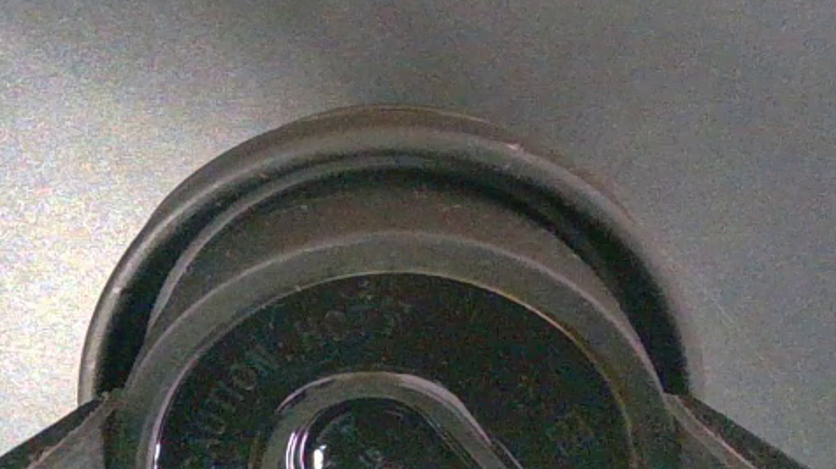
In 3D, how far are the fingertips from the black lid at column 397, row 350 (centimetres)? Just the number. 2.1
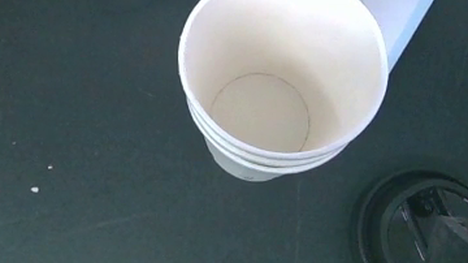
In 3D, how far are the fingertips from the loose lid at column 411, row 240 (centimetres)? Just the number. 25.0
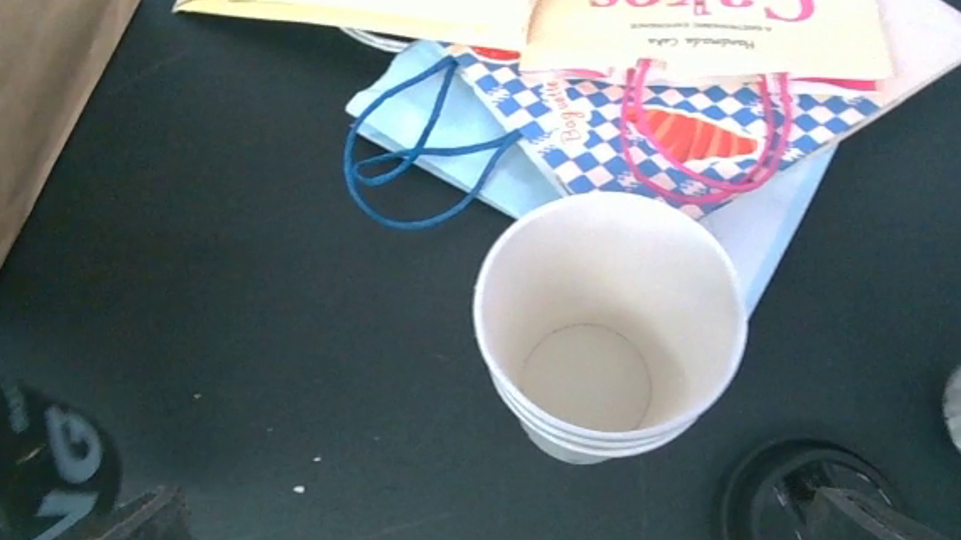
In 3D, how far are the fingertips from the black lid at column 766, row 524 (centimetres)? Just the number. 24.5
